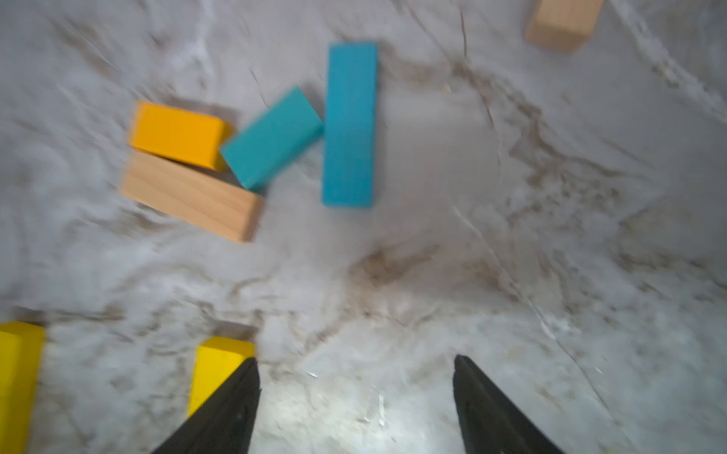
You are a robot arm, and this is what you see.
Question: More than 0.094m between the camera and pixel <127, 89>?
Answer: Yes

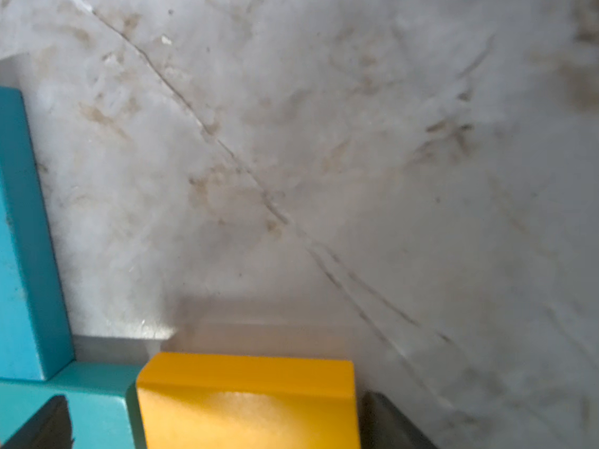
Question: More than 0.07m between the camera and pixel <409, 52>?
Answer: Yes

